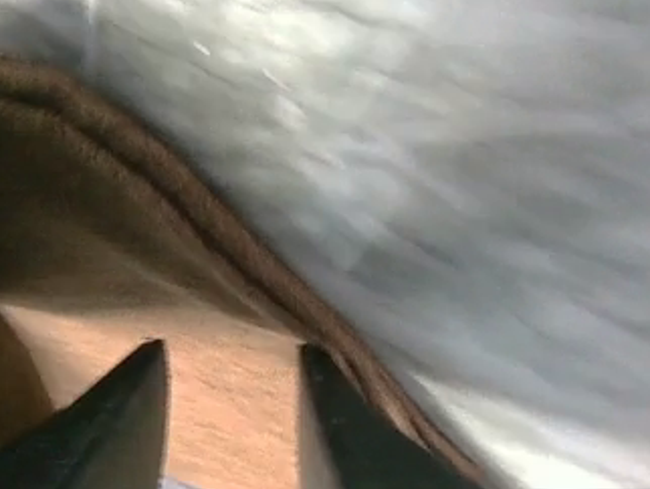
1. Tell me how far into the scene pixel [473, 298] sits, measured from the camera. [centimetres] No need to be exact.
12 centimetres
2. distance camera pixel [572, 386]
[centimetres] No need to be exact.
12 centimetres
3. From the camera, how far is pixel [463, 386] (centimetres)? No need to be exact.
14 centimetres
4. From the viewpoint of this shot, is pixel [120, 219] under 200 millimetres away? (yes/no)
yes
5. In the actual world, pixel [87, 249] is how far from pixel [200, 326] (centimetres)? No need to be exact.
3 centimetres
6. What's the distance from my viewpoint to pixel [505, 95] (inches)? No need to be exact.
3 inches
